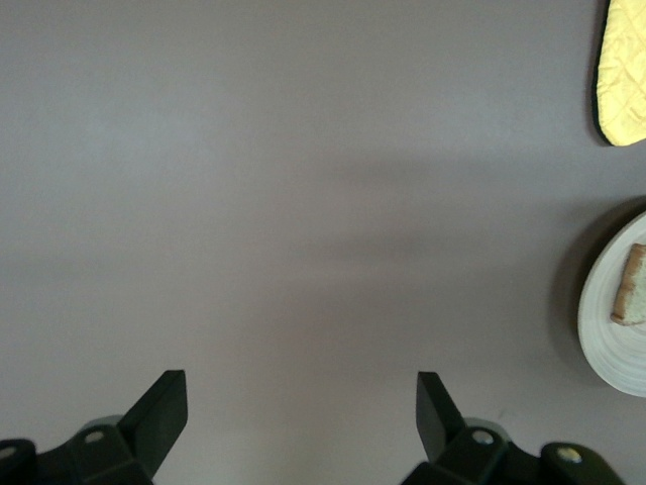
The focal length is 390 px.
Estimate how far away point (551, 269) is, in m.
0.549
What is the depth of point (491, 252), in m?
0.532
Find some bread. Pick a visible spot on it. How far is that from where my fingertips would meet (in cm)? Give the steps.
Where the fingertips would meet: pixel (301, 394), depth ≈ 16.4 cm
Bread: pixel (629, 312), depth ≈ 53.4 cm
Forward = object depth - fingertip depth = 53.4 - 16.4 = 37.0 cm
Right of the fingertips ≈ 42.8 cm
Down from the fingertips ≈ 2.9 cm
Straight-line distance = √(forward² + right² + down²) = √(37.0² + 42.8² + 2.9²) = 56.7 cm
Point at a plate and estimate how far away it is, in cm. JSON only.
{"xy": [613, 348], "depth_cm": 56.4}
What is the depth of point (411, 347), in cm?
55.2
